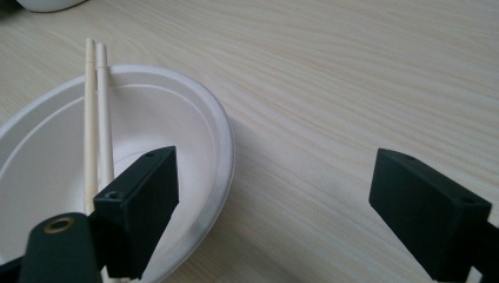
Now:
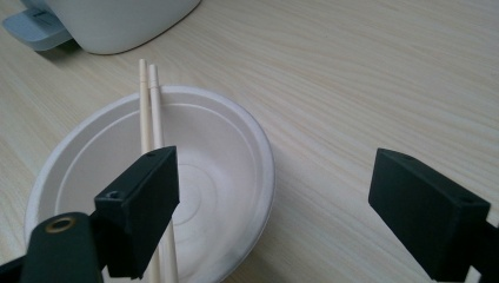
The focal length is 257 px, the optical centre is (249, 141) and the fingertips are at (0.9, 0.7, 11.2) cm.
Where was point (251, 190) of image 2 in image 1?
[210, 169]
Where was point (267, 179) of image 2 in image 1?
[225, 157]
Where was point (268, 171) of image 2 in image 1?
[226, 149]
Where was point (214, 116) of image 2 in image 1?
[172, 95]
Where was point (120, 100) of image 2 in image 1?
[64, 85]
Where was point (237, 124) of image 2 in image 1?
[193, 101]
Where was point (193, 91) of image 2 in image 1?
[148, 69]
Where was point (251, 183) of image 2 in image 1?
[210, 162]
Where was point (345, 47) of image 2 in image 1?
[317, 18]
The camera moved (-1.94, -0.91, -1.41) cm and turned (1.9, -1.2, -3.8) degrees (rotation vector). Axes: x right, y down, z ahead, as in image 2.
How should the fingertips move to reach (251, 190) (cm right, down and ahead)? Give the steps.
In image 1: (210, 169)
Lens distortion: small
Corrected for the turn = (210, 169) rotated by (-1.9, 1.2, 3.8) degrees = (213, 175)
Shift in x = 213 − 251 = -38 px
Pixels from centre = 213 − 249 = -36 px
Depth = (focal length × move right − pixels from centre × move ahead) / shift = (257 × (-1.94) − (-36) × (-1.41)) / (-38) = (-498.58 − 50.76) / (-38) = -549.34 / (-38) = 14.5 cm
Right of the camera = (x − centre x) × depth / focal length = (251 − 249) × 14.5 / 257 = 0.1 cm
Down from the camera = (y − centre y) × depth / focal length = (190 − 141) × 14.5 / 257 = 2.8 cm
From the fingertips = (right, down, depth) − fingertips = (0.1, 2.8, 14.5) − (0.9, 0.7, 11.2) = (-0.8, 2.1, 3.3) cm
If I closed now, would that point be between the fingertips? no
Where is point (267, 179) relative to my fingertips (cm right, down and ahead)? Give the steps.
In image 1: (225, 157)
Lens distortion: small
Corrected for the turn = (225, 157) rotated by (-1.9, 1.2, 3.8) degrees = (229, 164)
Shift in x = 229 − 267 = -38 px
Pixels from centre = 229 − 249 = -20 px
Depth = (focal length × move right − pixels from centre × move ahead) / shift = (257 × (-1.94) − (-20) × (-1.41)) / (-38) = (-498.58 − 28.2) / (-38) = -526.78 / (-38) = 13.9 cm
Right of the camera = (x − centre x) × depth / focal length = (267 − 249) × 13.9 / 257 = 1.0 cm
Down from the camera = (y − centre y) × depth / focal length = (179 − 141) × 13.9 / 257 = 2.1 cm
From the fingertips = (right, down, depth) − fingertips = (1.0, 2.1, 13.9) − (0.9, 0.7, 11.2) = (0.1, 1.4, 2.7) cm
If I closed now, would that point be between the fingertips? no
